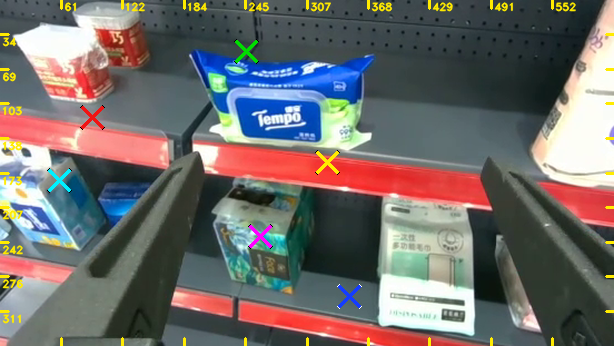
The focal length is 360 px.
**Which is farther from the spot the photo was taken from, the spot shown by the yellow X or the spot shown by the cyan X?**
the spot shown by the cyan X

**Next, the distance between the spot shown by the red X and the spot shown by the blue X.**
529 millimetres

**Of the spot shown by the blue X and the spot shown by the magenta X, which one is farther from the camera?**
the spot shown by the blue X

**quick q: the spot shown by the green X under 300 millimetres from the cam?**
no

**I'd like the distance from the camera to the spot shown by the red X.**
483 millimetres

